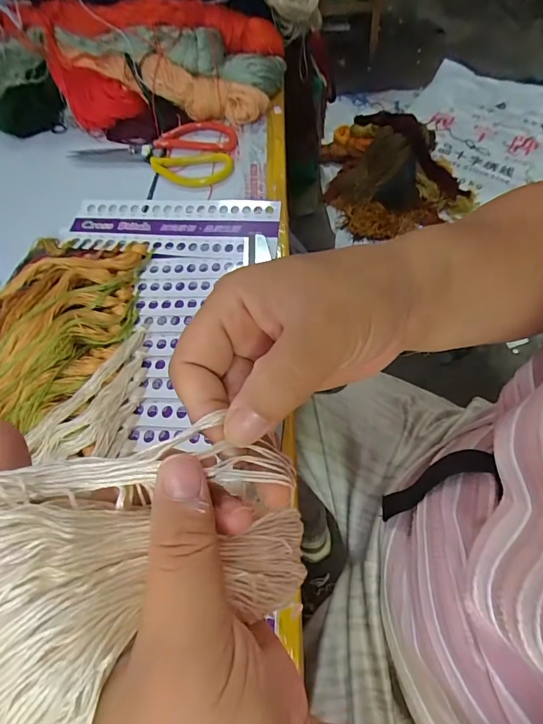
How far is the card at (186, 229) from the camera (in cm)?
47.3
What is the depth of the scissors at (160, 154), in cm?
52.9
